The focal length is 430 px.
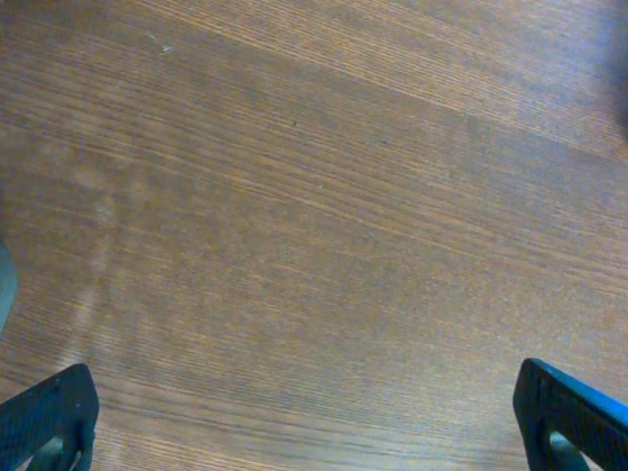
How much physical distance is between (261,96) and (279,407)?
22.0 cm

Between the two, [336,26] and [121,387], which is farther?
[336,26]

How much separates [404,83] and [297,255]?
0.154m

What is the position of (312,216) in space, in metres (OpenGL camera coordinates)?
(-0.002, 0.014, -0.305)

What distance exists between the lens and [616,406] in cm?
7.2

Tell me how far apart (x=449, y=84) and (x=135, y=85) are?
23.1 cm

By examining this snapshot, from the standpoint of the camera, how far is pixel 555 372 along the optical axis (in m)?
0.087

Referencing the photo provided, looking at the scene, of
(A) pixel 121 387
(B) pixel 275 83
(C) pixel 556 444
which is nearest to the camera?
(C) pixel 556 444

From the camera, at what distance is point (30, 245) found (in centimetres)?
27.8

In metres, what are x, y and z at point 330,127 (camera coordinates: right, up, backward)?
(0.012, 0.079, -0.311)

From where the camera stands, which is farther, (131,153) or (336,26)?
(336,26)

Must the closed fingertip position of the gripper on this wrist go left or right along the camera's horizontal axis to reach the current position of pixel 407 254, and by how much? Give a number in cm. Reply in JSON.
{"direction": "right", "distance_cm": 7.0}

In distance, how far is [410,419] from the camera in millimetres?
304

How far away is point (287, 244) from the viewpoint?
0.301 m

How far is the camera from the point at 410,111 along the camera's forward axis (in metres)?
0.320

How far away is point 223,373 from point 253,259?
80 millimetres

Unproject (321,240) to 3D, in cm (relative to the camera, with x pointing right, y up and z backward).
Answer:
(0.5, -0.3, -30.4)

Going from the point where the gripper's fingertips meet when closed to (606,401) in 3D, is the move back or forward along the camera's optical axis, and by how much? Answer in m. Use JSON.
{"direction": "back", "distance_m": 0.020}

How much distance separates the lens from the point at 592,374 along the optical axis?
0.324 m

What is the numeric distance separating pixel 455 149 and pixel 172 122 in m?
0.209

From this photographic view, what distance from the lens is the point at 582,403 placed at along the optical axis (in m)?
0.075

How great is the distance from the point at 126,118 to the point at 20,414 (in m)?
0.261

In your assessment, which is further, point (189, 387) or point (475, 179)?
point (475, 179)

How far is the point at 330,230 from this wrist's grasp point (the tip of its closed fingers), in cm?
21.4

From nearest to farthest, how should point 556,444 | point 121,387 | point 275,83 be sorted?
point 556,444
point 121,387
point 275,83

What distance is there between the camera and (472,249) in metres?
0.319

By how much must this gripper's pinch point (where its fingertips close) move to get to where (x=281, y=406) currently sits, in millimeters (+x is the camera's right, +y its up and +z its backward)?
(-20, -84, -197)
